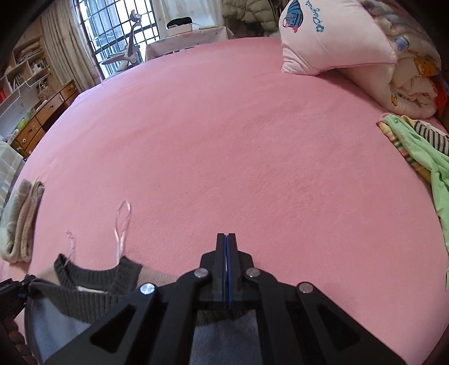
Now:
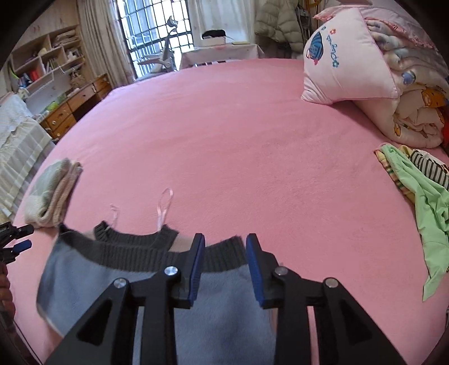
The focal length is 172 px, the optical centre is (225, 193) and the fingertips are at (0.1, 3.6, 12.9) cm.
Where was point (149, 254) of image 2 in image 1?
[108, 302]
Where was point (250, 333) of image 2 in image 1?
out of view
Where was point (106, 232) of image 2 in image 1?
[65, 268]
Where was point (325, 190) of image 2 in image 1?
[334, 177]
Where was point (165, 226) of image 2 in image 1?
[124, 258]
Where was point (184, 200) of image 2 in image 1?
[148, 215]
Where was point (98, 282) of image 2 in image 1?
[67, 334]
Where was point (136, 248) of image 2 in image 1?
[93, 294]
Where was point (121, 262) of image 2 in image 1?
[81, 312]
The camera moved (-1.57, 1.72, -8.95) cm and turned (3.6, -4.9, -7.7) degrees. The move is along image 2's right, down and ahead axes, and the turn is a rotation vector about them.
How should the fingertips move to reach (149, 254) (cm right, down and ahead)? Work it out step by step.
Match in image 1: (108, 302)
Lens distortion: too large to triangulate
Estimated depth ≈ 22.1 cm
Right of the camera ≈ -11.0 cm
Down from the camera ≈ 8.9 cm
Offset = (right, down, depth) − fingertips = (-11.0, 8.9, 22.1) − (0.1, 3.6, 12.9) = (-11.1, 5.3, 9.2) cm
Would the fingertips close on that exact spot? no
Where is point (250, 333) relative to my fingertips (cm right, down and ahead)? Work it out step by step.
Match in image 1: out of view, so can't triangulate
Estimated depth ≈ 15.2 cm
Right of the camera ≈ 3.0 cm
Down from the camera ≈ 16.7 cm
Offset = (right, down, depth) − fingertips = (3.0, 16.7, 15.2) − (0.1, 3.6, 12.9) = (2.9, 13.1, 2.3) cm
Would the fingertips close on that exact spot? no
